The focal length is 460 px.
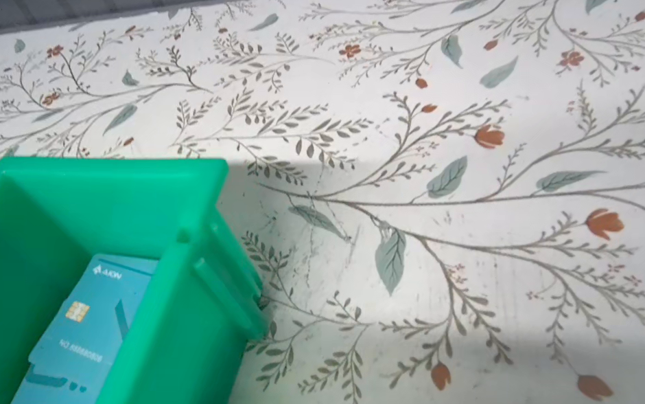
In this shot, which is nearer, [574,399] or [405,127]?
[574,399]

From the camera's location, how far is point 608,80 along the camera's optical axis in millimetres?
262

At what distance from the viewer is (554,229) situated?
0.214 metres

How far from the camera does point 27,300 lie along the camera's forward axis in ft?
0.709

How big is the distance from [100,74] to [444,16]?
0.938 ft

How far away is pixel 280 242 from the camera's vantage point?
0.250 metres

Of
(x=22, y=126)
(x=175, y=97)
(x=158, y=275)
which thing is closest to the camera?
(x=158, y=275)

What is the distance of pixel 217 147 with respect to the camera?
0.313 meters

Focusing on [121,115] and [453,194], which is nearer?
[453,194]

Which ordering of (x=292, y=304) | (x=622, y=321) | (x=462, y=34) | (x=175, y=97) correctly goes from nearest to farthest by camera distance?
(x=622, y=321), (x=292, y=304), (x=462, y=34), (x=175, y=97)

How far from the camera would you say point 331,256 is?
0.236m

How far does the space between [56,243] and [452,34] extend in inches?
10.61

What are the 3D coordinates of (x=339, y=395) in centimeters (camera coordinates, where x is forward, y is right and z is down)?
(19.2, 0.7, 7.8)

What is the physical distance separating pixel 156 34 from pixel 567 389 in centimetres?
40.5

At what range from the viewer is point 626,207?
0.696 feet

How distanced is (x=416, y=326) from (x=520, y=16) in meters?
0.220

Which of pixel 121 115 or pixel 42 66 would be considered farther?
pixel 42 66

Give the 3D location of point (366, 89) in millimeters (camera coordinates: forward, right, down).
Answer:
(310, 29, -68)

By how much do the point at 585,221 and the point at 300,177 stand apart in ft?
0.496

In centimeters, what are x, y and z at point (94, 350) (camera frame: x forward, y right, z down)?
(20.6, -10.3, 6.3)

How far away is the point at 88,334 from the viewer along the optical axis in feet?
0.695

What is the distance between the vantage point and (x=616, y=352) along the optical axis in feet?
0.575

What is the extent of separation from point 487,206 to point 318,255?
0.089 m
